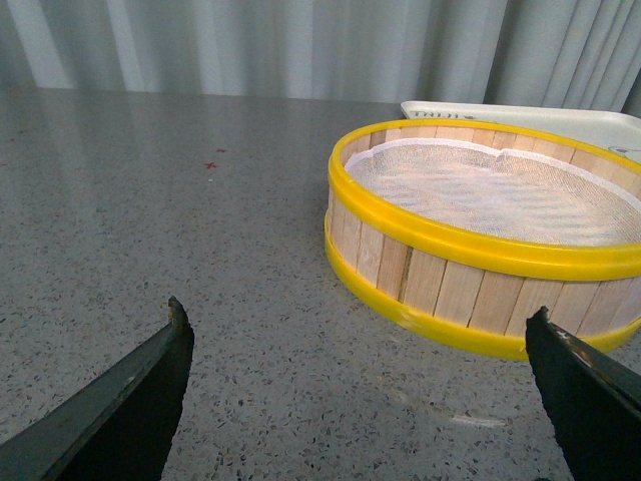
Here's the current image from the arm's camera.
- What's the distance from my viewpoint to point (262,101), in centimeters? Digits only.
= 69.4
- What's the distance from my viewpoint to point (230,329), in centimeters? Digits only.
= 21.8
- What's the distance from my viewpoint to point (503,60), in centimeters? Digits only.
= 70.7
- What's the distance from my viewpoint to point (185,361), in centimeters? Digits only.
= 9.4
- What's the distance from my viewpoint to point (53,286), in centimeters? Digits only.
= 24.2
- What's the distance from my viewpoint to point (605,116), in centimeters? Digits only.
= 67.4
